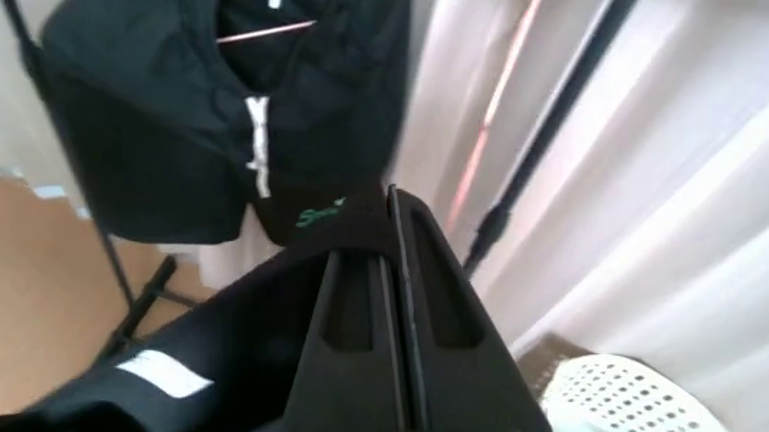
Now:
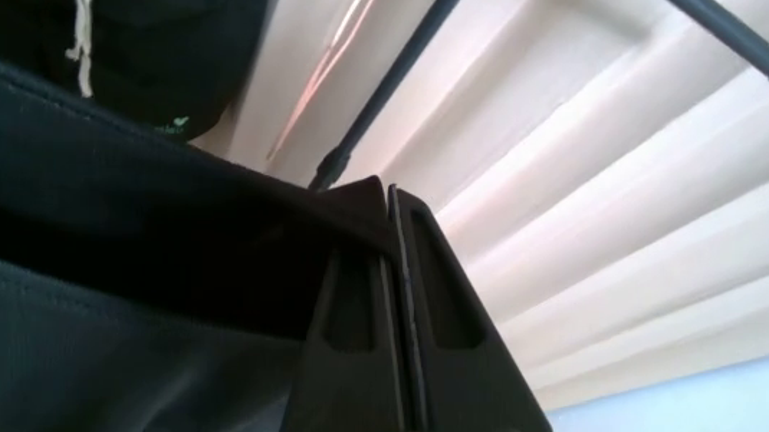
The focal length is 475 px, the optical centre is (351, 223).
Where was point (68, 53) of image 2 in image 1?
[248, 165]
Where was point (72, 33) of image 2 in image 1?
[251, 150]
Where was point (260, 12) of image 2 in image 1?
[402, 92]
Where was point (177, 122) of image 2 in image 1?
[337, 203]
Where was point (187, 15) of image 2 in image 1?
[339, 111]
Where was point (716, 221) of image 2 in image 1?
out of view
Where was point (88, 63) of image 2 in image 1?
[265, 170]
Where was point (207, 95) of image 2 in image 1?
[363, 175]
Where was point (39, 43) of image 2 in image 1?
[228, 162]
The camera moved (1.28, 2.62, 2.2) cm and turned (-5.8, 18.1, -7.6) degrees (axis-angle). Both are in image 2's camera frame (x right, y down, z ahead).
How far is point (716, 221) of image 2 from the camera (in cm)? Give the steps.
In image 1: out of view, so can't triangulate
Depth by eye ≈ 80.3 cm
